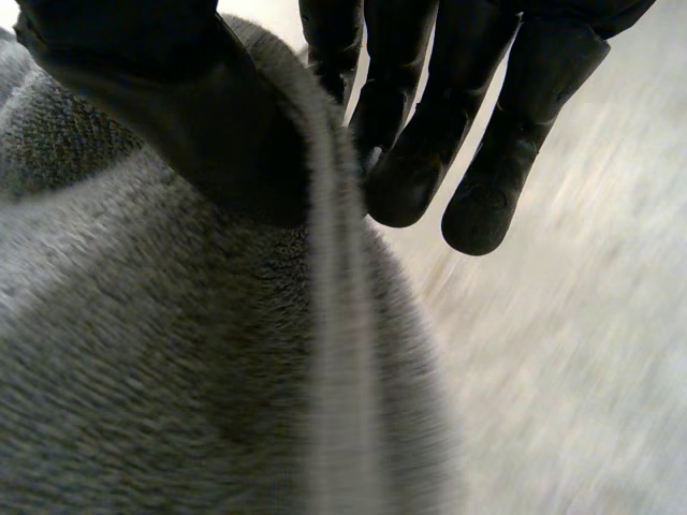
- I want to know how far point column 614, row 278 is from the camera. (in cm) Reply in plain English.
- Maybe 57.6 centimetres.
- Tell me the distance from the viewpoint to point column 670, row 170. (in cm) Reply in plain English.
- 63.0 centimetres.
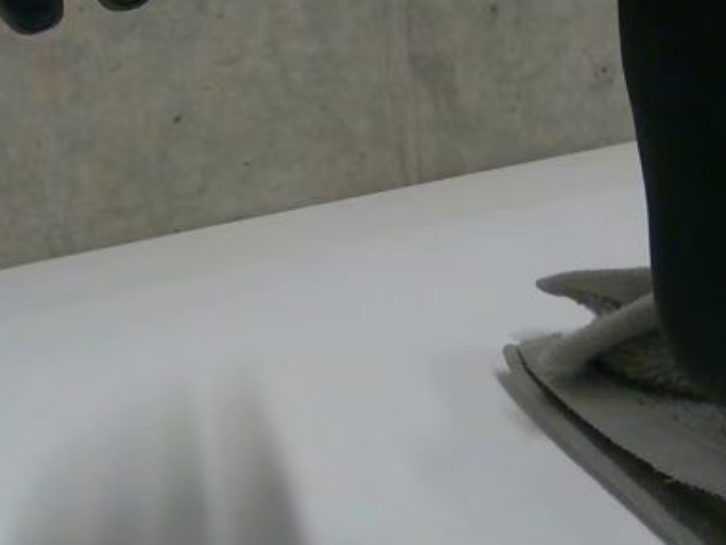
- I want to know how far point column 177, row 0 is from the camera. (in cm) Reply in plain English.
- Maybe 60.7 centimetres.
- Tell me the distance from the viewpoint to point column 608, row 403. (in cm) Reply in plain English.
- 29.0 centimetres.
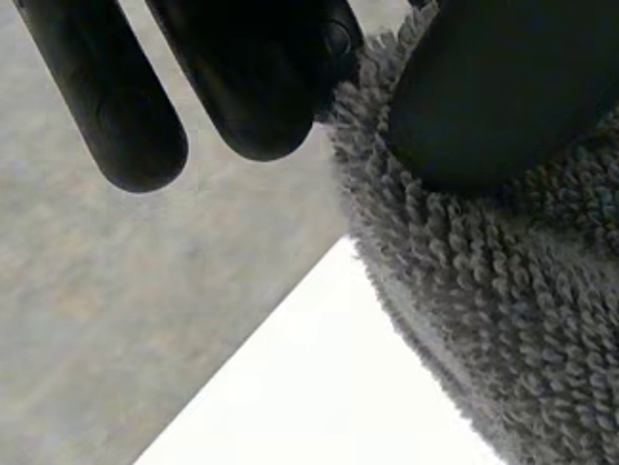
- I want to know how far point column 195, row 288 is from the camera. (in cm) Reply in plain English.
- Maybe 73.9 centimetres.
- Tell me the distance from the viewpoint to point column 67, row 384. (in cm) Reply in plain English.
- 72.2 centimetres.
